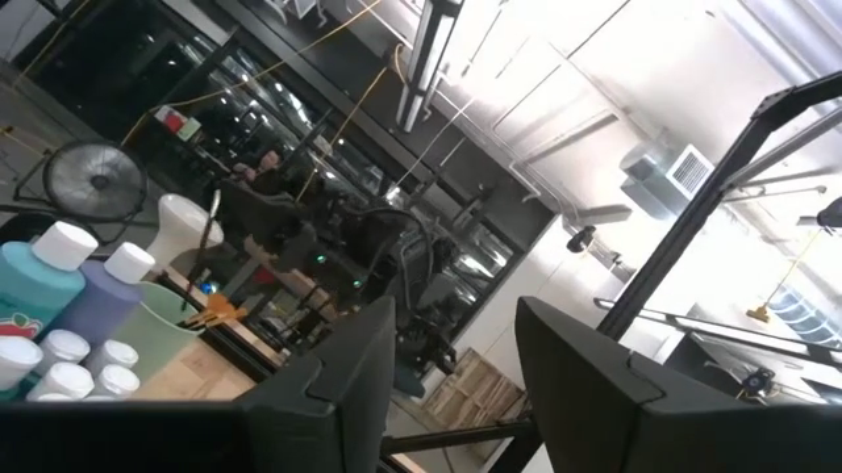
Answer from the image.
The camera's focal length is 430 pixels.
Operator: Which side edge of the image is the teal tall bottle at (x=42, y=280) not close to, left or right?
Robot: right
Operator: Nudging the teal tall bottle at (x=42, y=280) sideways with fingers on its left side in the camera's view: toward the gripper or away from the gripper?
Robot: toward the gripper
